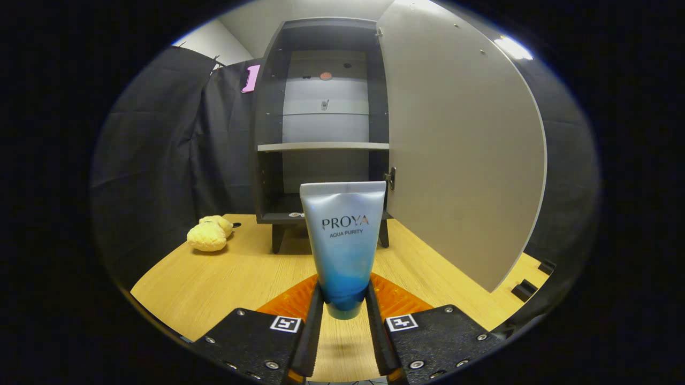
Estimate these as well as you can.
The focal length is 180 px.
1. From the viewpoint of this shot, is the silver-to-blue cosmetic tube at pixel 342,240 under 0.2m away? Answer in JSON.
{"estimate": true}
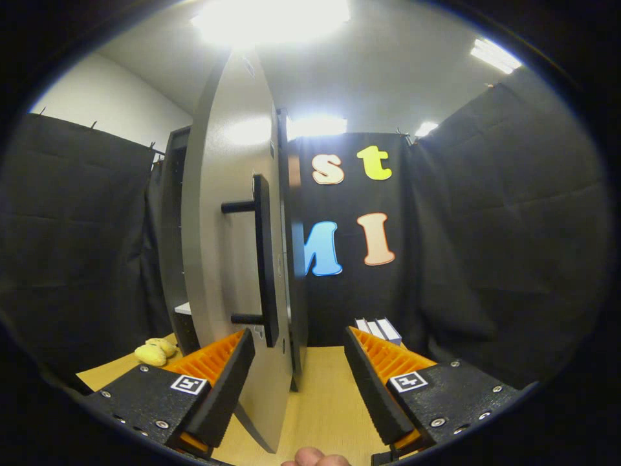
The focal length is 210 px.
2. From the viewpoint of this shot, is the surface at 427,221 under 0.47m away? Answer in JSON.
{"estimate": false}
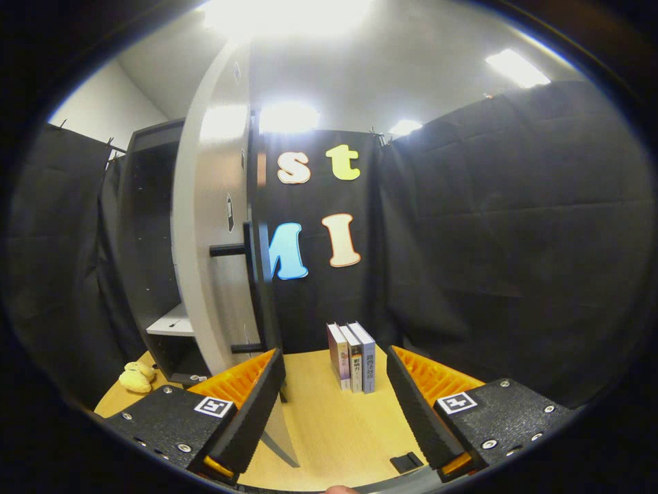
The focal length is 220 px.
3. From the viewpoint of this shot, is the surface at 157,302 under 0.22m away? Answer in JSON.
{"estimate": false}
